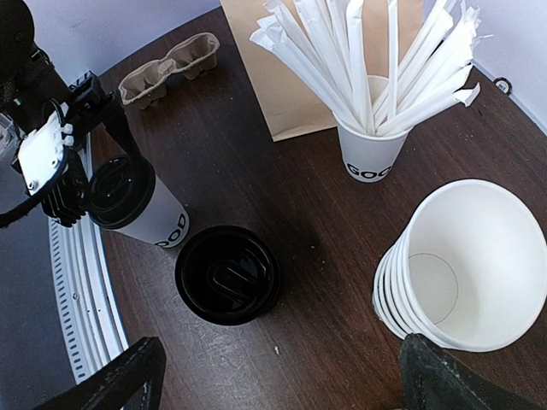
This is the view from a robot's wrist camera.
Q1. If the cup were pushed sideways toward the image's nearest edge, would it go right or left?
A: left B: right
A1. A

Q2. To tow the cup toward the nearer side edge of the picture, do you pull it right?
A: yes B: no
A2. B

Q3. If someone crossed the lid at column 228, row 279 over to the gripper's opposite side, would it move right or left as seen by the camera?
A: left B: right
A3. B

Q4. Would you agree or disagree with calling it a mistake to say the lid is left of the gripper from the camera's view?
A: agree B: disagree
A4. B

